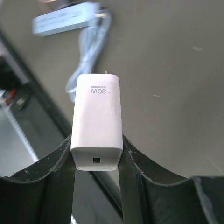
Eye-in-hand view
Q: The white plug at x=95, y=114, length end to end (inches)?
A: Approximately 2.8in.
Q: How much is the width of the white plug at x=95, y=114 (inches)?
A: Approximately 1.2in.
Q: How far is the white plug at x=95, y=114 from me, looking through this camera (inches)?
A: Approximately 4.5in.
